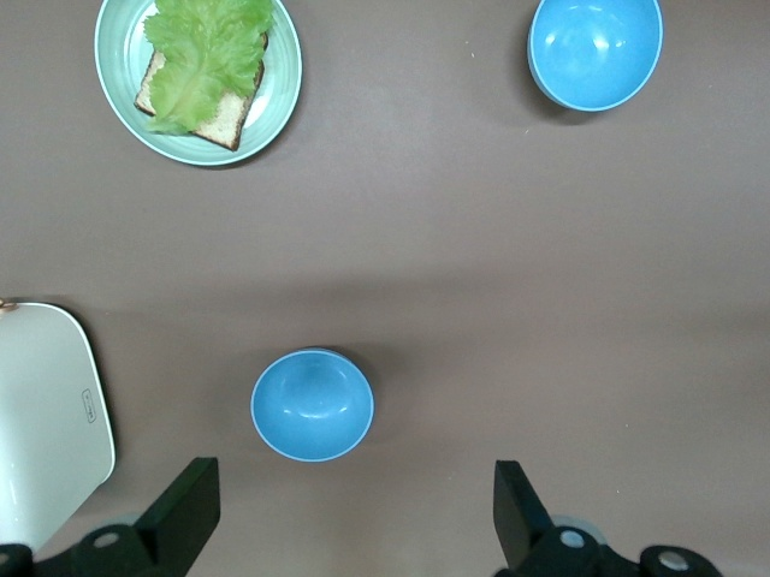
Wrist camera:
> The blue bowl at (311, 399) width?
The blue bowl at (311, 399): about 13.5 centimetres.
